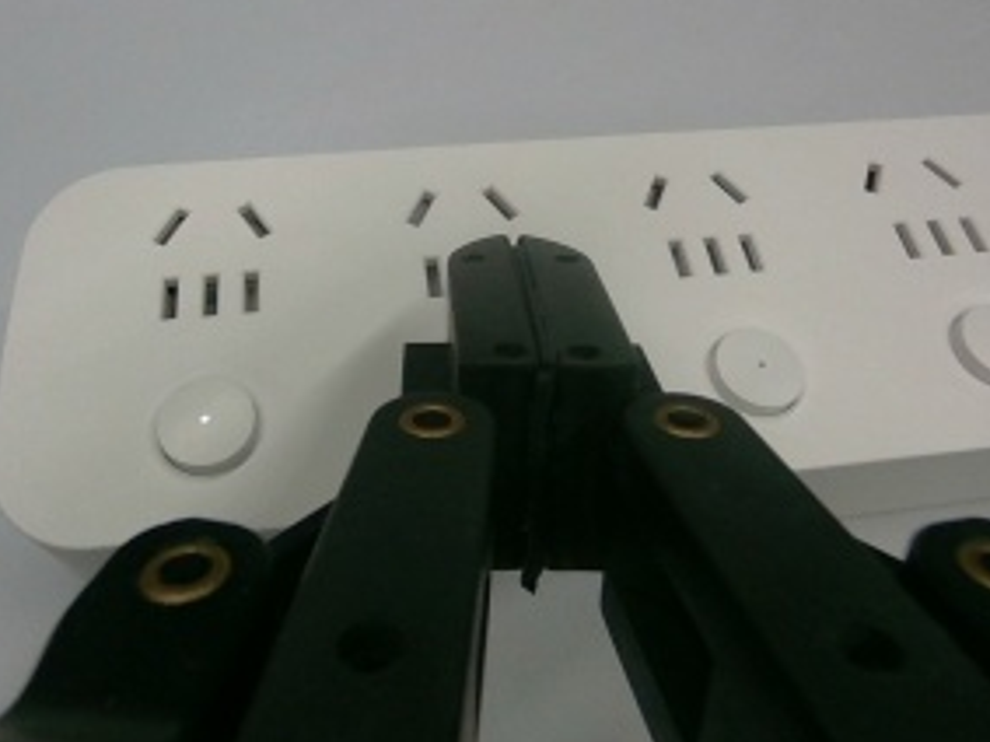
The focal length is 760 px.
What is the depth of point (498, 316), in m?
0.089
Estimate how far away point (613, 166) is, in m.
0.140
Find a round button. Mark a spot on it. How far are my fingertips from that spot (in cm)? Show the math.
Where the fingertips would meet: pixel (492, 306), depth ≈ 10.8 cm
Round button: pixel (208, 411), depth ≈ 11.1 cm
Ahead = object depth - fingertip depth = 11.1 - 10.8 = 0.3 cm
Right of the fingertips ≈ -4.1 cm
Down from the fingertips ≈ 1.5 cm
Distance = √(ahead² + right² + down²) = √(0.3² + (-4.1)² + 1.5²) = 4.4 cm
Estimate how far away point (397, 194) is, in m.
0.134
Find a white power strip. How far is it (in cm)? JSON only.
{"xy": [914, 281], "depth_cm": 13.0}
